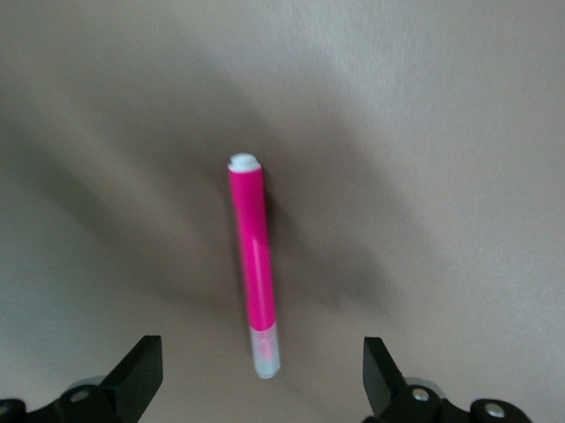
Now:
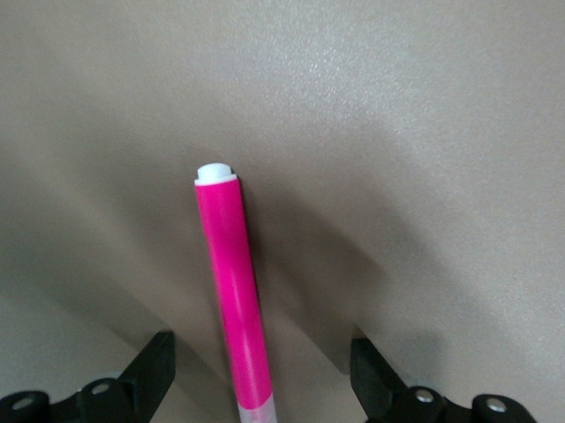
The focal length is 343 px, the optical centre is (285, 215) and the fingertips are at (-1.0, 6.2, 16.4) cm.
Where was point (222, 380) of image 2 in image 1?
[236, 305]
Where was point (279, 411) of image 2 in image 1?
[280, 337]
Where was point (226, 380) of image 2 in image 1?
[240, 305]
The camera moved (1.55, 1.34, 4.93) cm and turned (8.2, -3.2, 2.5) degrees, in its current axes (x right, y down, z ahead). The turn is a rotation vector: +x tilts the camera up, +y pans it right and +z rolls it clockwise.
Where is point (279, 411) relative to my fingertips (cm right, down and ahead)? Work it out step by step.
Match in image 1: (280, 337)
Lens distortion: small
With the camera's turn undone = (280, 337) rotated by (-8.2, 3.2, -2.5) degrees = (306, 396)
Shift in x = 306 - 279 = 27 px
Pixels from centre = 306 - 285 = 21 px
Depth = (focal length * move right - pixels from centre * move ahead) / shift = (343 * 1.55 - 21 * 4.93) / 27 = (531.65 - 103.53) / 27 = 428.12 / 27 = 15.9 cm
Right of the camera = (x - centre x) * depth / focal length = (279 - 285) * 15.9 / 343 = -0.3 cm
Down from the camera = (y - centre y) * depth / focal length = (411 - 215) * 15.9 / 343 = 9.1 cm
From the fingertips = (right, down, depth) - fingertips = (-0.3, 9.1, 15.9) - (-1.0, 6.2, 16.4) = (0.7, 2.9, -0.5) cm
If I closed now, would that point be between the fingertips? no
